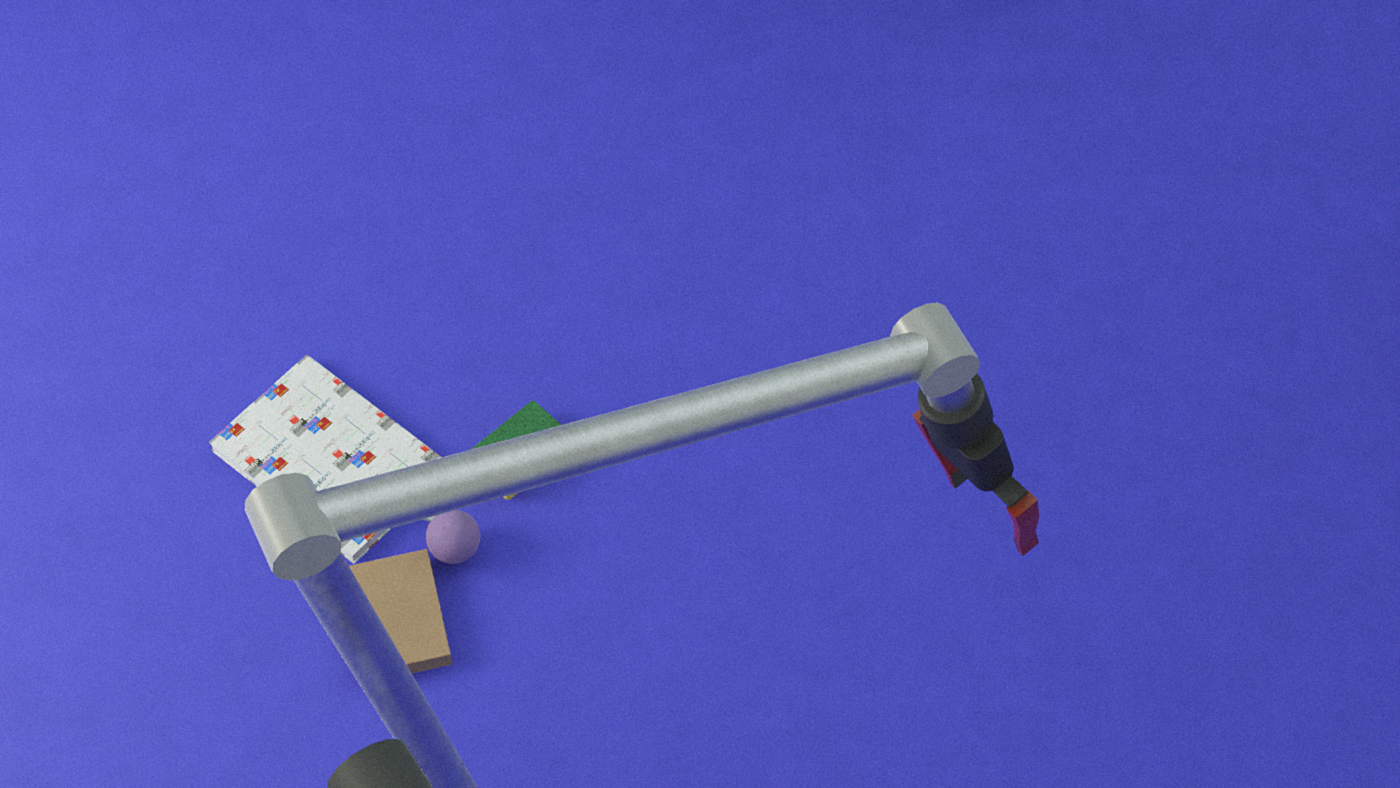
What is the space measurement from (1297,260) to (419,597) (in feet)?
3.46

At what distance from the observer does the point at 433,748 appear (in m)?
2.24

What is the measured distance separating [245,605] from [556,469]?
0.89 meters

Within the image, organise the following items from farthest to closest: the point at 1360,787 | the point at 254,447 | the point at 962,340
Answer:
the point at 254,447 → the point at 1360,787 → the point at 962,340

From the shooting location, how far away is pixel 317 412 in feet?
9.47

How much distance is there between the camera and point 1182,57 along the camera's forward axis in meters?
3.16

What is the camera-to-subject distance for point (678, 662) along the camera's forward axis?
2.73m

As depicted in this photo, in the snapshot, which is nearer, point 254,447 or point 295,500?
point 295,500

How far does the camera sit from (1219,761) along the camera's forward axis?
2.67m

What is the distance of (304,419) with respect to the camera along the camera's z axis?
113.46 inches

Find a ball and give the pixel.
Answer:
(453, 537)

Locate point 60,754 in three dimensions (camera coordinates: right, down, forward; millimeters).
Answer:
(-646, 364, 2689)

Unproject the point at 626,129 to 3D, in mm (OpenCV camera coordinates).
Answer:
(-86, -309, 3113)

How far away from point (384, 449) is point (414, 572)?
0.16 metres

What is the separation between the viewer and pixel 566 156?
309.3cm

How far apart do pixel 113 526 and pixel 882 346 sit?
1.06 meters

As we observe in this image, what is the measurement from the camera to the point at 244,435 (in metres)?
2.87

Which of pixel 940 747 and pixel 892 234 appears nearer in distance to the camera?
pixel 940 747
